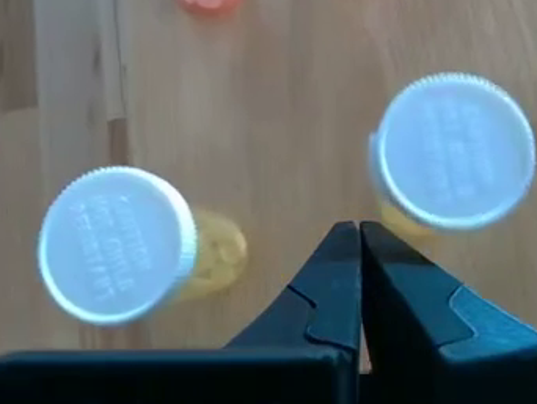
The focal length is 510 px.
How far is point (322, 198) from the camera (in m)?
0.148
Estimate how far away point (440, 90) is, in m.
0.088
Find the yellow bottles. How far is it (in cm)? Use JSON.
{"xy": [456, 154], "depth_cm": 8.5}
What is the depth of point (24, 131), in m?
0.319
